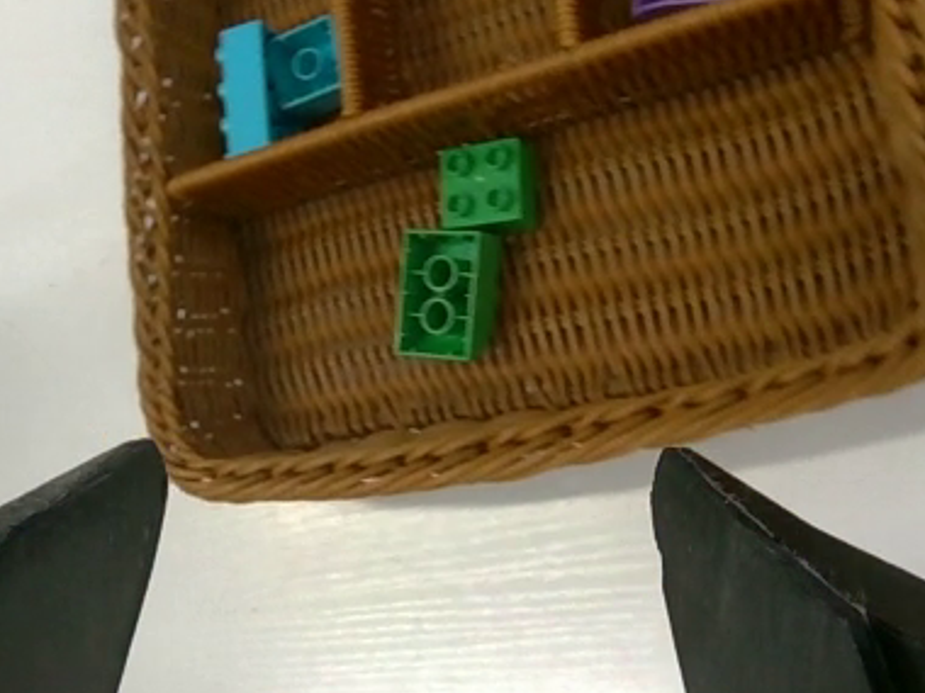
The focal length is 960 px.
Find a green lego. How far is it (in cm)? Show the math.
Pixel: (449, 288)
Edges: (443, 359), (453, 231)
Size in pixels = sqrt((453 - 443)^2 + (359 - 231)^2) = 128 px
Real size: about 4.9 cm
Depth = focal length * real size / size in pixels = 960 * 4.9 / 128 = 36.8 cm
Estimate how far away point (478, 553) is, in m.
0.370
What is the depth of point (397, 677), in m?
0.378
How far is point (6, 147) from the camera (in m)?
0.510
